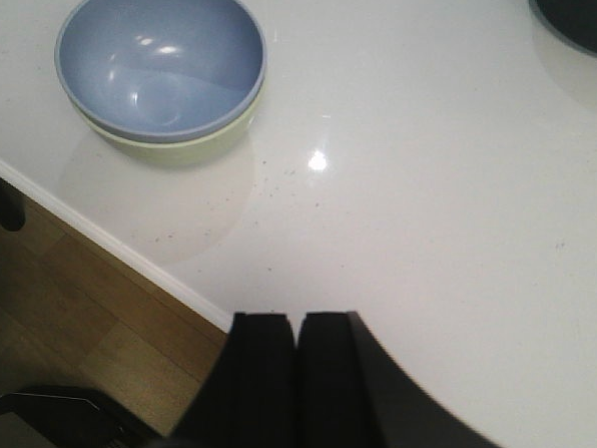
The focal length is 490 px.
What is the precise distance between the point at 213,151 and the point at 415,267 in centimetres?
15.9

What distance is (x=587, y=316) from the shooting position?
1.094 ft

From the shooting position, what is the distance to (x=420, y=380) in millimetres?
306

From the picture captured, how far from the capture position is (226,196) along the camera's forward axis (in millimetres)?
353

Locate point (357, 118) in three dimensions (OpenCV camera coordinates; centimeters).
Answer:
(4.7, -8.4, 39.2)

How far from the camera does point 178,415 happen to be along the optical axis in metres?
1.00

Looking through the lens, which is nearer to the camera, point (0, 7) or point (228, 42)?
point (228, 42)

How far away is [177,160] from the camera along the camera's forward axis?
33.1cm

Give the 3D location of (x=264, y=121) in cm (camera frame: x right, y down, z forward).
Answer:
(-2.6, -8.0, 38.5)

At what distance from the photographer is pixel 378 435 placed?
74 millimetres

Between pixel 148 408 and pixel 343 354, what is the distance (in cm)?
102.5

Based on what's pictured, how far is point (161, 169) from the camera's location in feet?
1.18

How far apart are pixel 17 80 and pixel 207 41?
0.508 feet

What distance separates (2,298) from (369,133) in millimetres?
1020

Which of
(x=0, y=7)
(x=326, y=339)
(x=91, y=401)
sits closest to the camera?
(x=326, y=339)

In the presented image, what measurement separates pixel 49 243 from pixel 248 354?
120.0 centimetres

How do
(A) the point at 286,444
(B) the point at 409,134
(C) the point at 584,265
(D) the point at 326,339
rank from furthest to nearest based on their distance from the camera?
(B) the point at 409,134, (C) the point at 584,265, (D) the point at 326,339, (A) the point at 286,444

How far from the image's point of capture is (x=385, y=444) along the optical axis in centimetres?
7.2

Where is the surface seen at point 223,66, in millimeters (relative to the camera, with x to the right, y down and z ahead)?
(-56, -119, 371)

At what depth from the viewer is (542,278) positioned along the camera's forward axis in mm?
343

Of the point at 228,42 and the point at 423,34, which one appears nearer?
the point at 228,42

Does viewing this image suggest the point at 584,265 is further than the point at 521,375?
Yes

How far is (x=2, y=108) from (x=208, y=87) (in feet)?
0.52
